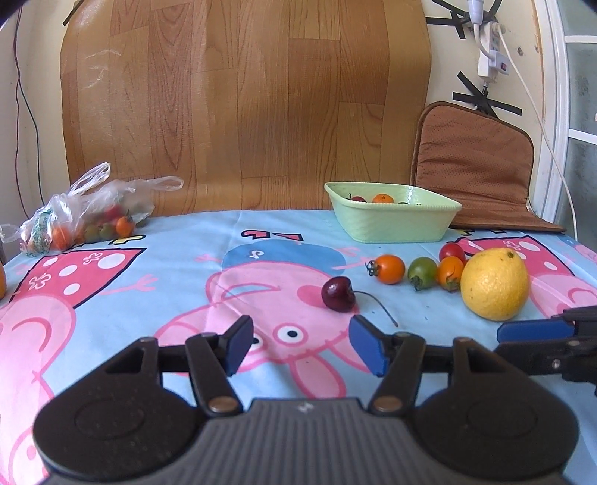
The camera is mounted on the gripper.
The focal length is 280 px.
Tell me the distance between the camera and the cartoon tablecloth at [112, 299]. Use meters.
0.218

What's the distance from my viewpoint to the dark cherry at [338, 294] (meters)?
0.212

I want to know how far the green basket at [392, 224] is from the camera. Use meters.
0.325

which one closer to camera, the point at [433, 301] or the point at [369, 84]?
point at [433, 301]

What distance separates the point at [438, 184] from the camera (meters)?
0.522

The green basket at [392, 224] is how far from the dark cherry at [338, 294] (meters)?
0.155

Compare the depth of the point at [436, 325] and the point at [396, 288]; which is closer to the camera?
point at [436, 325]

